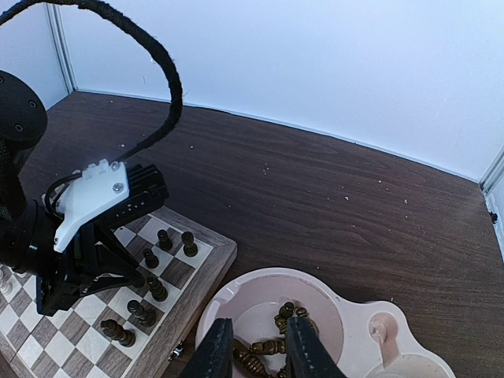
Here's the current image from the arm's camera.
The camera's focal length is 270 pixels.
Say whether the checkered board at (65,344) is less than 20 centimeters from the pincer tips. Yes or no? No.
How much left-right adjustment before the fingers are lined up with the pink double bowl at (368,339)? 103 millimeters right.
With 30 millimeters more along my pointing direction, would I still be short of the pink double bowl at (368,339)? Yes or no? Yes.
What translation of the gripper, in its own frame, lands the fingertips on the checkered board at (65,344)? 201 millimeters left, 143 millimeters down, 51 millimeters forward.
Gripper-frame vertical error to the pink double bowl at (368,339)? 126 millimeters down.
